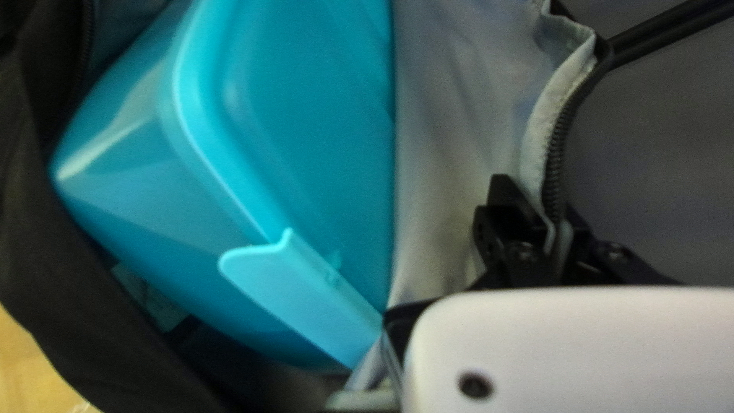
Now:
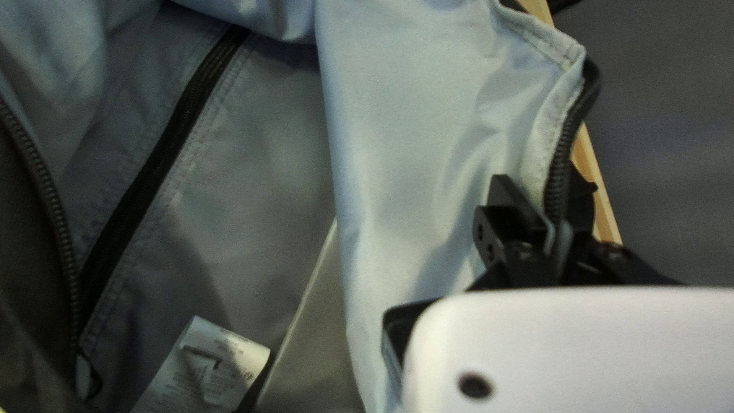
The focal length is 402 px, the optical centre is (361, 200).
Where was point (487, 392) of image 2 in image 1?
on the gripper
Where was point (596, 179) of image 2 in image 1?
hidden
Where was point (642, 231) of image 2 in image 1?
hidden
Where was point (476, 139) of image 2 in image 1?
hidden
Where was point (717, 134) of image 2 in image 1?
[688, 230]
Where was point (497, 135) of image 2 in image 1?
hidden
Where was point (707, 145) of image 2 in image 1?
[680, 240]
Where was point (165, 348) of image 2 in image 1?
out of view
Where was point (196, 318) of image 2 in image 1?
out of view
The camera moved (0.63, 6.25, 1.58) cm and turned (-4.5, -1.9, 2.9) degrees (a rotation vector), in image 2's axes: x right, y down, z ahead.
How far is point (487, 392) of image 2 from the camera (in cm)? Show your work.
In image 1: it moves with the camera, so can't triangulate
Depth ≈ 6.4 cm
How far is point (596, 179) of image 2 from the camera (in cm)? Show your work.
In image 1: hidden, so can't triangulate
Depth ≈ 48.1 cm
